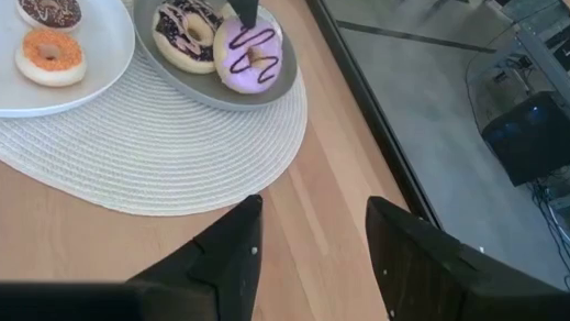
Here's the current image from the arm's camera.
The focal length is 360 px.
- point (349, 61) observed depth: 0.521 metres
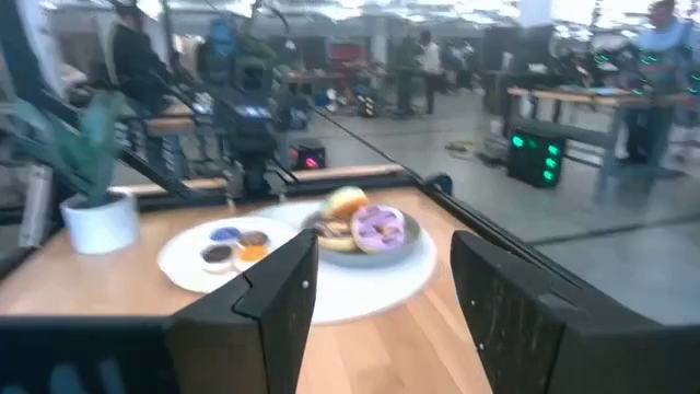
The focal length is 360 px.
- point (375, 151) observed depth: 4.345 metres
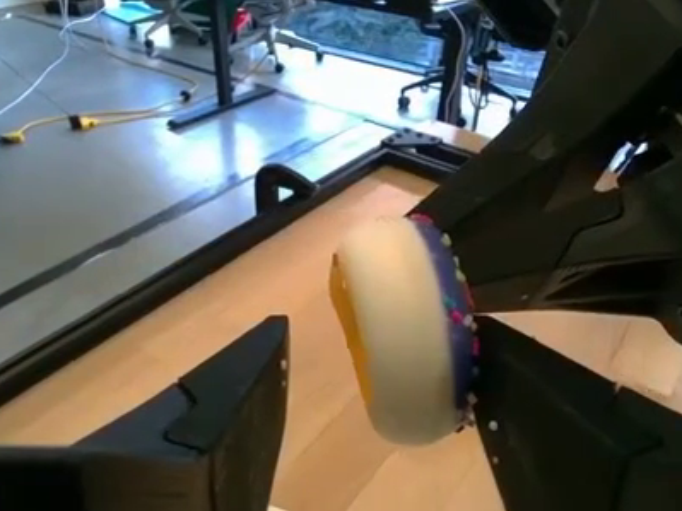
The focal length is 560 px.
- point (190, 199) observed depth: 2.278 metres
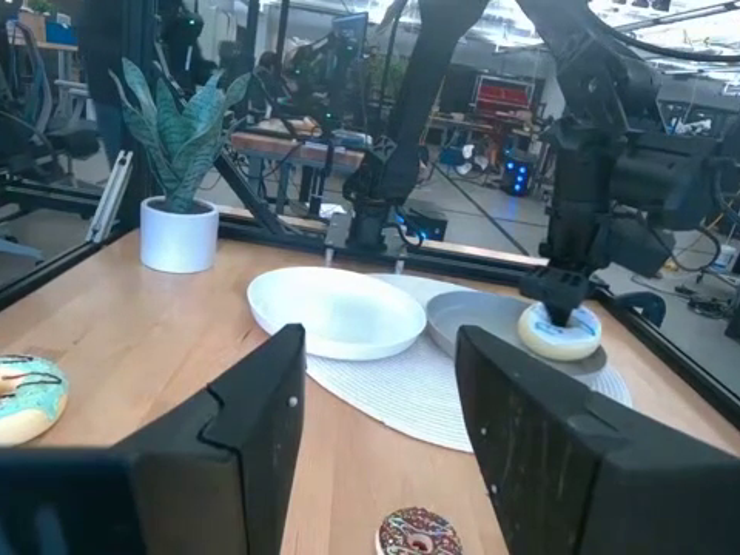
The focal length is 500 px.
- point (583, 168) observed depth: 0.485 metres
